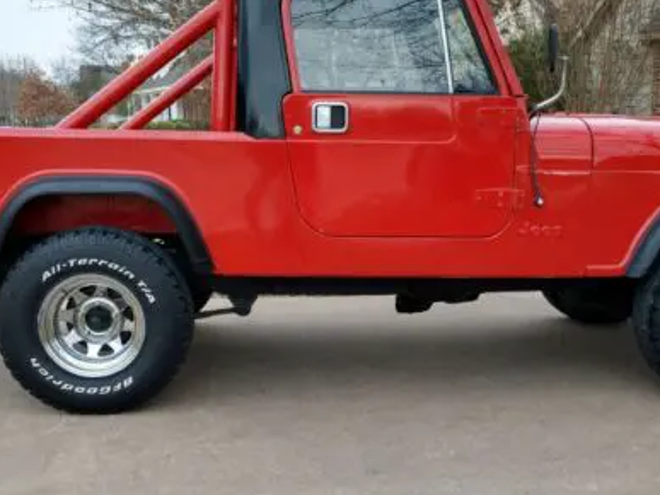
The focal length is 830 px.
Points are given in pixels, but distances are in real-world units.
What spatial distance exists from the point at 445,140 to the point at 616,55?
11.4 metres

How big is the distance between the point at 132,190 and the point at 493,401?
202cm

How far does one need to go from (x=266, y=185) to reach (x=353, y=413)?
1166mm

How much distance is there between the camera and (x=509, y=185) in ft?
12.6

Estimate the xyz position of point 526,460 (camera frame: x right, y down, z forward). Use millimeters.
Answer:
(815, 883, 3417)

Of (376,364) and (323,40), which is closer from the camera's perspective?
(323,40)

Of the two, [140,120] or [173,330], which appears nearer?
[173,330]

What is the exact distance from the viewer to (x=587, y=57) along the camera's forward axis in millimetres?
13962

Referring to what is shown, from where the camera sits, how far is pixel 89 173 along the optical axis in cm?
372

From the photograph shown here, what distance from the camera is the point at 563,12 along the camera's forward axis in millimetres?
13565

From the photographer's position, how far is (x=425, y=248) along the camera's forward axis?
12.7 feet

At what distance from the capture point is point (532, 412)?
13.0ft

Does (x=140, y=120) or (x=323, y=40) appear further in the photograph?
(x=140, y=120)

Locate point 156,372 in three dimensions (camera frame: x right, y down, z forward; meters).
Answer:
(-0.81, 0.59, 3.88)

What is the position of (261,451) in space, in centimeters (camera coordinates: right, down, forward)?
(-29, 87, 352)

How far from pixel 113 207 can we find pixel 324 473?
1662 millimetres

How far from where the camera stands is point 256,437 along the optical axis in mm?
3674

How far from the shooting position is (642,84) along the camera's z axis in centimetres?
1472

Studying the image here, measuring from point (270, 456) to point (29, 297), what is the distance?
1.32m

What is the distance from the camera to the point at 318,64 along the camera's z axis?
12.5 ft

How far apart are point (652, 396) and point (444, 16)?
2144 millimetres
